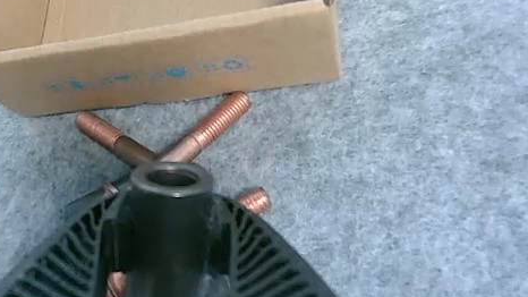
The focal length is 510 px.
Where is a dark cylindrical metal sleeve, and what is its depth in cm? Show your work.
Location: (168, 202)
Endpoints: (130, 248), (209, 248)
Span in pixels = 209 − 130 = 79 px
Real span ≈ 1.8 cm
Depth = focal length × real span ÷ span in pixels = 510 × 1.8 ÷ 79 = 11.6 cm
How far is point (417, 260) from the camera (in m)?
0.17
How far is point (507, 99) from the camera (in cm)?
18.2
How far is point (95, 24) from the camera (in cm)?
26.1
